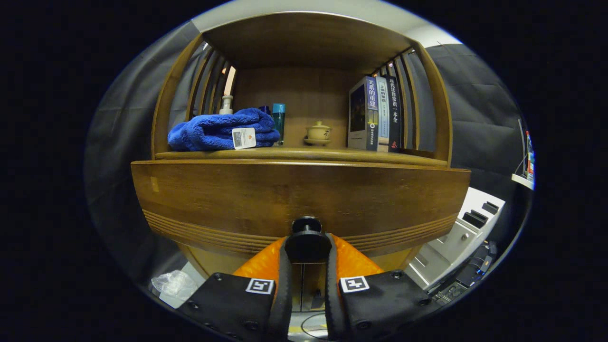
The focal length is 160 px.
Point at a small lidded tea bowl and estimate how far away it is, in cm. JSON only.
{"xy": [318, 132], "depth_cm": 45.0}
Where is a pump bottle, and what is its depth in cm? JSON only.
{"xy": [226, 104], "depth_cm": 39.0}
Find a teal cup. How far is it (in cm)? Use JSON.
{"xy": [279, 118], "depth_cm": 42.8}
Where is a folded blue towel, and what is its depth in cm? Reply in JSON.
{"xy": [221, 130], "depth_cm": 19.0}
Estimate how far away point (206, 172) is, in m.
0.14
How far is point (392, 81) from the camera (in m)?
0.33
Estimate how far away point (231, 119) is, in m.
0.20
